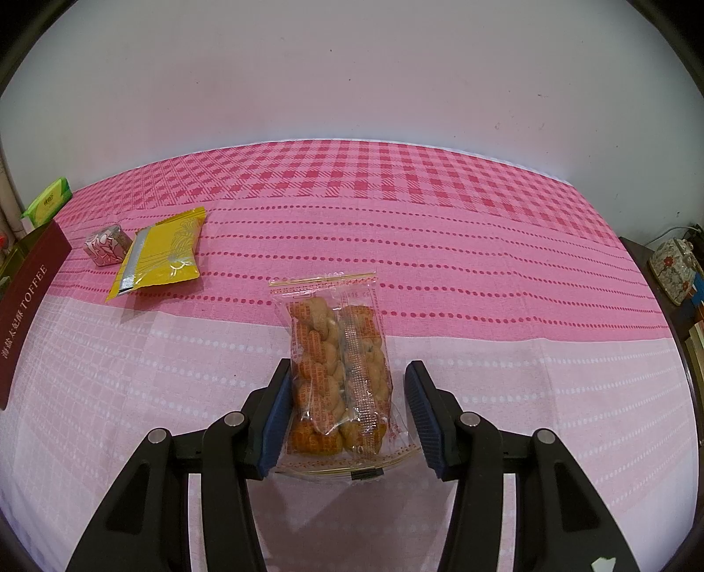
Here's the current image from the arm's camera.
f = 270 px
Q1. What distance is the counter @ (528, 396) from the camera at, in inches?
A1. Around 4.5 in.

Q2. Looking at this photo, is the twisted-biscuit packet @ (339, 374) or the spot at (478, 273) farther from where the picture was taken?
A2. The spot at (478, 273).

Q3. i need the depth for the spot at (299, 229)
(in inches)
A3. Around 7.6 in.

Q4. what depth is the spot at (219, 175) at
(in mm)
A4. Around 264 mm.

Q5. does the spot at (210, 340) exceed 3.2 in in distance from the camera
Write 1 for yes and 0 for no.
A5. 1

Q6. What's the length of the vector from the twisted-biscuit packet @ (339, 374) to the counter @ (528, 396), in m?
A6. Around 0.102 m.

